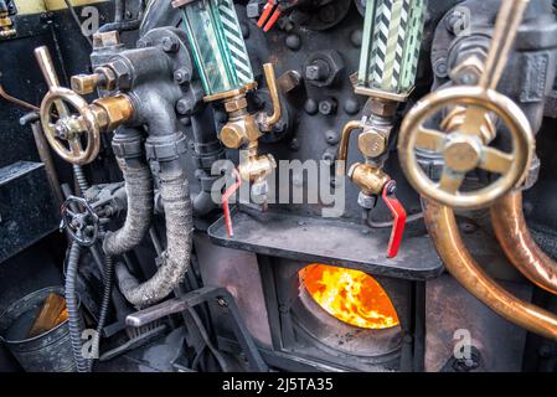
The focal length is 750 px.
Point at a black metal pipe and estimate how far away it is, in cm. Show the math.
Position in the image: (75, 308)
Edges: (72, 243), (78, 371)
Size in the image = √((78 − 72)² + (371 − 243)²) = 128 px
Real size ≈ 32.9 cm
Distance from the camera = focal length × real size ÷ size in the image = 750 × 32.9 ÷ 128 = 192.8 cm
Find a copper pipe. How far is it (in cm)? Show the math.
Position in the image: (272, 94)
Edges: (269, 63), (276, 123)
Size in the image = √((276 − 269)² + (123 − 63)²) = 60 px
Real size ≈ 12.7 cm
Distance from the camera = focal length × real size ÷ size in the image = 750 × 12.7 ÷ 60 = 158.8 cm
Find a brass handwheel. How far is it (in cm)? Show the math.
Position in the image: (465, 147)
Edges: (398, 150), (535, 143)
Size in the image = √((535 − 398)² + (150 − 143)²) = 137 px
Real size ≈ 20.8 cm
Distance from the camera = focal length × real size ÷ size in the image = 750 × 20.8 ÷ 137 = 113.9 cm
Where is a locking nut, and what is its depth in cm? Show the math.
Position in the image: (324, 67)
Edges: (307, 80), (340, 56)
Size in the image = √((340 − 307)² + (80 − 56)²) = 41 px
Real size ≈ 8.7 cm
Distance from the camera = focal length × real size ÷ size in the image = 750 × 8.7 ÷ 41 = 159.1 cm
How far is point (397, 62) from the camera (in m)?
1.44
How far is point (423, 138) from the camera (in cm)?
116.4
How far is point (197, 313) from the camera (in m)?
2.13
